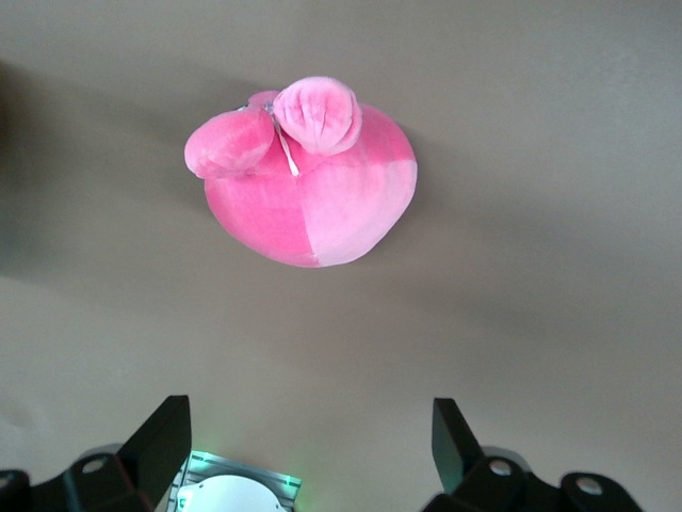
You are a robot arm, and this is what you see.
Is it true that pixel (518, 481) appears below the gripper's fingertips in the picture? yes
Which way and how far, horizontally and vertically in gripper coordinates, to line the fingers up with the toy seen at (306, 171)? left by 13 millimetres, then up by 104 millimetres
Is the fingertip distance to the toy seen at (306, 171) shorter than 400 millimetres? yes
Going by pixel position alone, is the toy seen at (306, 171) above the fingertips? yes
